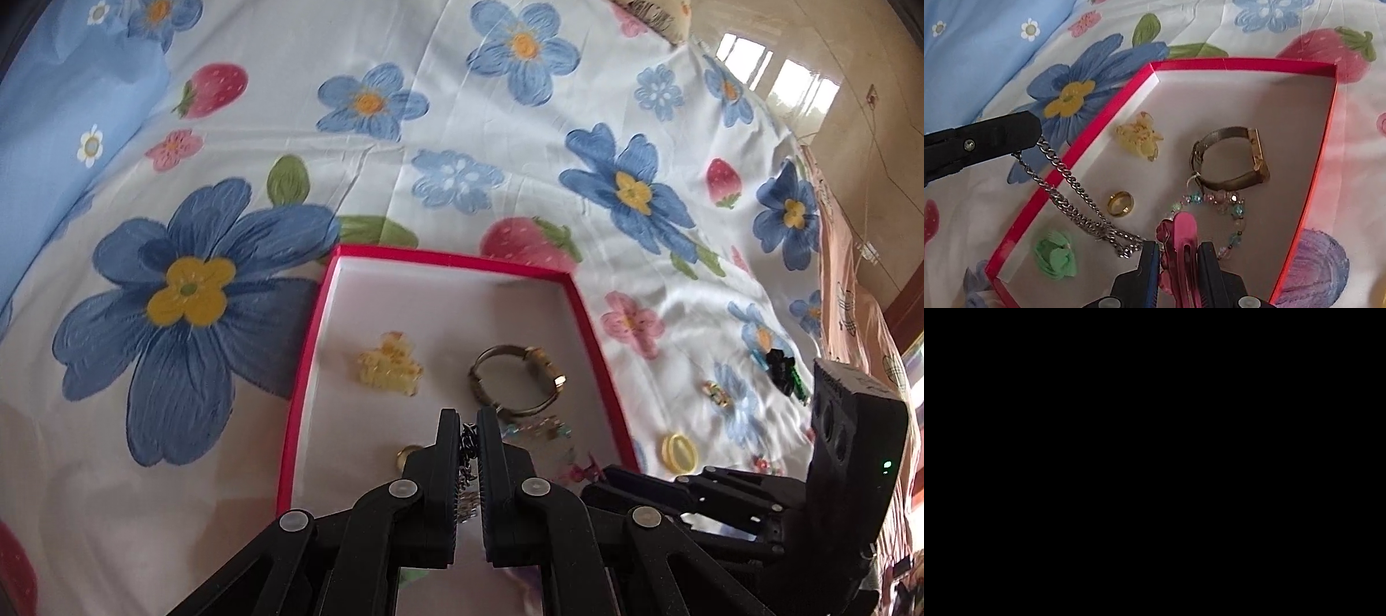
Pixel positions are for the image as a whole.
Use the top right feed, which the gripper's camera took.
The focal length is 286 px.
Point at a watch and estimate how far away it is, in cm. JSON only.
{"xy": [1230, 160], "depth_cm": 21.5}
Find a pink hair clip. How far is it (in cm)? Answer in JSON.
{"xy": [1182, 266], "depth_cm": 11.9}
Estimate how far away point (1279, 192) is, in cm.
18.0
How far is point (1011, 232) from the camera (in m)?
0.221
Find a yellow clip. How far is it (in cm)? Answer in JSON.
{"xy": [1139, 135], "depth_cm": 24.1}
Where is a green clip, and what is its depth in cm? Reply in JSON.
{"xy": [1057, 257], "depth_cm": 19.4}
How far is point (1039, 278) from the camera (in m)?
0.210
